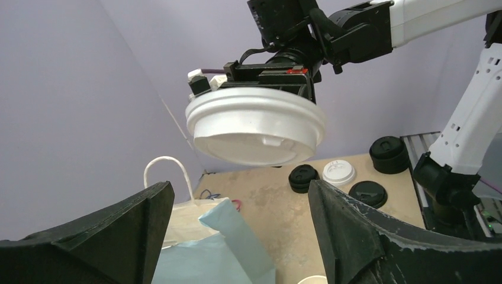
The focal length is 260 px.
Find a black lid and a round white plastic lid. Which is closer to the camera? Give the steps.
Black lid: pixel (366, 191), depth ≈ 62.2 cm
Round white plastic lid: pixel (257, 126), depth ≈ 12.9 cm
Comparison: 12.9 < 62.2
Closer: round white plastic lid
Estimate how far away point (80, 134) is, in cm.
64.4
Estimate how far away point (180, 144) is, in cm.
96.4
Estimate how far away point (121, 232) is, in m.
0.09
